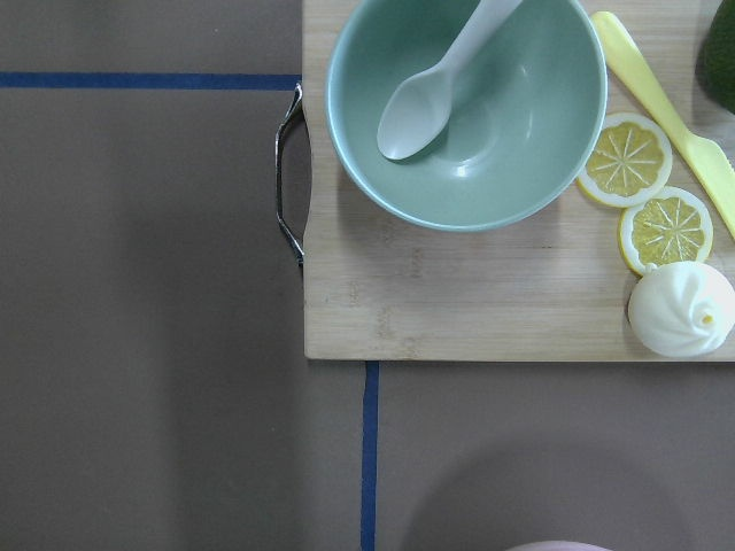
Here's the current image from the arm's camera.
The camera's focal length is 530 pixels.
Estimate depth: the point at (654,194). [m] About 0.327 m.
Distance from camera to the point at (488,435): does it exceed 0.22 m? Yes.
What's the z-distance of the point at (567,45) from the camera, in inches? About 10.6 in.
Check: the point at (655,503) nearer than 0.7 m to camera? Yes.
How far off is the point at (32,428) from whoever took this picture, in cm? About 36.2 cm.
